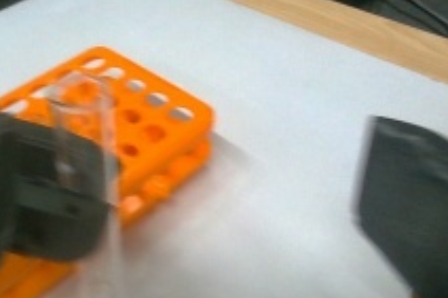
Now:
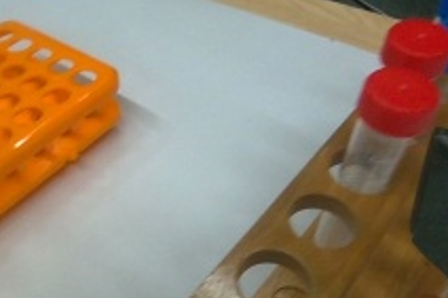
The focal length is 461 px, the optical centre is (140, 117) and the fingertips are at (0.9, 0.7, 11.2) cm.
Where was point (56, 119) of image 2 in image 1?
[153, 158]
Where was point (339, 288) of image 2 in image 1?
out of view
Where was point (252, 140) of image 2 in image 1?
[350, 190]
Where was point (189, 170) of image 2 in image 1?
[283, 217]
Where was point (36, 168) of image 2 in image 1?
[127, 205]
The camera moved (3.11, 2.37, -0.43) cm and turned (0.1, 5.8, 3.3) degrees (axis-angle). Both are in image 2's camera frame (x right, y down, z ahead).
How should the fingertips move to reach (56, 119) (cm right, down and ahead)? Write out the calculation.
Match in image 1: (153, 158)
Lens distortion: small
Corrected for the turn = (153, 158) rotated by (-0.1, -5.8, -3.3) degrees = (109, 159)
Parallax in x = 109 - 56 = 53 px
Pixels from centre = 109 - 140 = -31 px
Depth = (focal length * move right - pixels from centre * move ahead) / parallax = (461 * 3.11 - (-31) * (-0.43)) / 53 = (1433.71 - 13.33) / 53 = 1420.38 / 53 = 26.8 cm
Right of the camera = (x - centre x) * depth / focal length = (56 - 140) * 26.8 / 461 = -4.9 cm
Down from the camera = (y - centre y) * depth / focal length = (119 - 117) * 26.8 / 461 = 0.1 cm
Offset = (right, down, depth) - fingertips = (-4.9, 0.1, 26.8) - (0.9, 0.7, 11.2) = (-5.8, -0.6, 15.6) cm
If I closed now, would that point be between the fingertips? no
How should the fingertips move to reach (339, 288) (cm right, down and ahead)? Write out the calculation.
Match in image 1: out of view, so can't triangulate
Depth by eye ≈ 13.9 cm
Right of the camera = (x - centre x) * depth / focal length = (339 - 140) * 13.9 / 461 = 6.0 cm
Down from the camera = (y - centre y) * depth / focal length = (288 - 117) * 13.9 / 461 = 5.2 cm
Offset = (right, down, depth) - fingertips = (6.0, 5.2, 13.9) - (0.9, 0.7, 11.2) = (5.1, 4.5, 2.7) cm
If I closed now, would that point be between the fingertips? no
